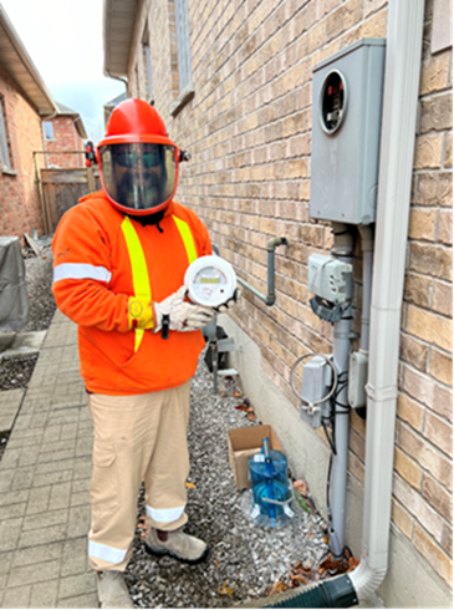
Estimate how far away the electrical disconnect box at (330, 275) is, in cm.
183.9
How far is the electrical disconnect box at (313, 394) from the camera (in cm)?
205.7
